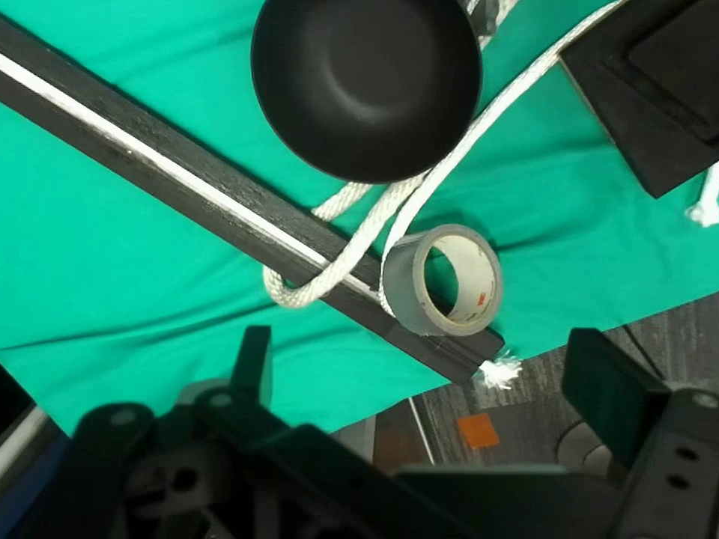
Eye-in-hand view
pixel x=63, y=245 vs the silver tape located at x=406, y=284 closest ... the silver tape located at x=406, y=284
